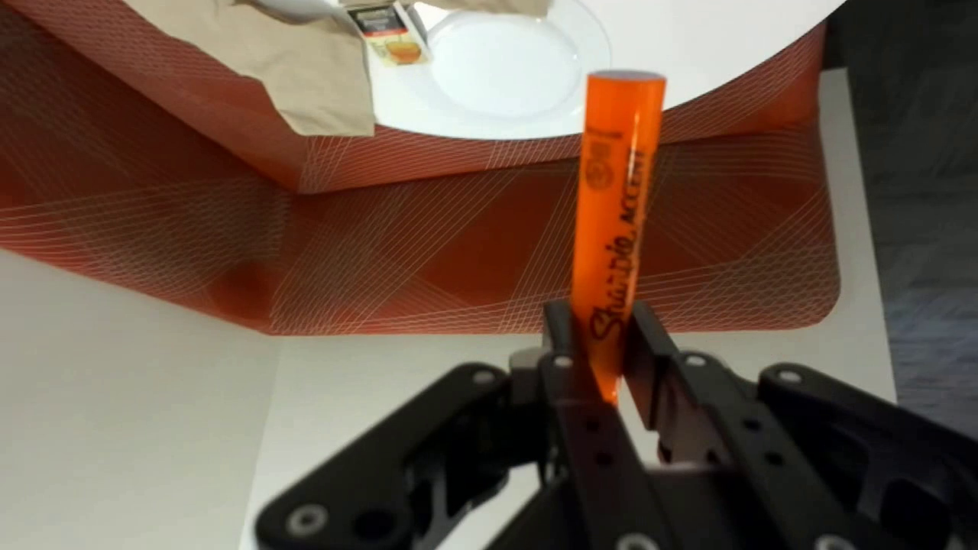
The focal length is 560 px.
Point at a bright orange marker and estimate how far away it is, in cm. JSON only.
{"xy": [623, 115], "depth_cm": 13.1}
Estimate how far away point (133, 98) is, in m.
1.068
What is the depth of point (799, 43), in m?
0.921
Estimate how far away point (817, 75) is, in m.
1.011
